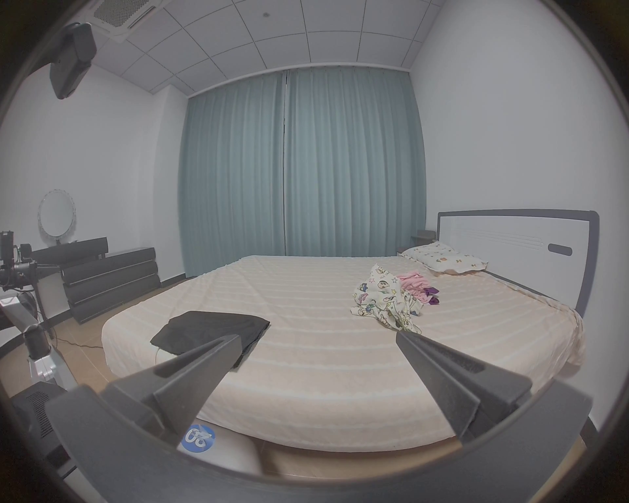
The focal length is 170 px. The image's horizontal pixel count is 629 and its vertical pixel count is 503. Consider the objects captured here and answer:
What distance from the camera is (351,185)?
181.6cm

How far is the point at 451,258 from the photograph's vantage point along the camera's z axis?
99.2cm

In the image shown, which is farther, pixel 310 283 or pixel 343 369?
pixel 310 283

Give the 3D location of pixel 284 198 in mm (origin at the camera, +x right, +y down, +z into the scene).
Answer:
(-340, -616, 1905)

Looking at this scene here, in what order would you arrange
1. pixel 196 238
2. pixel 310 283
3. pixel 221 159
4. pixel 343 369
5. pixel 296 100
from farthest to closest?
pixel 196 238, pixel 221 159, pixel 296 100, pixel 310 283, pixel 343 369

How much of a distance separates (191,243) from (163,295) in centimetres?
181.0

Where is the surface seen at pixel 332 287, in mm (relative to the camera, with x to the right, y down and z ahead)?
(94, 182, 869)

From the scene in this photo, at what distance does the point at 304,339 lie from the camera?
0.465 metres

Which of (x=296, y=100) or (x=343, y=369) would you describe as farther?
(x=296, y=100)

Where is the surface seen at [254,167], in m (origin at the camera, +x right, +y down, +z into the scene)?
(-0.729, -1.026, 1.867)

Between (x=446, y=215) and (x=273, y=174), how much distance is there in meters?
1.906

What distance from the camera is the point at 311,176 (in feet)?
6.021

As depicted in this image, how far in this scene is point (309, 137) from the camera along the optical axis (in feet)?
5.726

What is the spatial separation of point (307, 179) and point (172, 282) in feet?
7.496

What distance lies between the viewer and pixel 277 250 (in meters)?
2.022

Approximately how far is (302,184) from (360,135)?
0.895 metres

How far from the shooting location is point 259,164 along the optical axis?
185.7 cm

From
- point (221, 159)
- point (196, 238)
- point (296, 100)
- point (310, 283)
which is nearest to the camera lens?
point (310, 283)

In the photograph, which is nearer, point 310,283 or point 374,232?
point 310,283

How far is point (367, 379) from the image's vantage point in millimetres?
309

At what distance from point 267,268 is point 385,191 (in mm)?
1519

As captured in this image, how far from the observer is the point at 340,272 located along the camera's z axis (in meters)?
1.120

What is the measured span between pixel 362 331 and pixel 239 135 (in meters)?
2.443
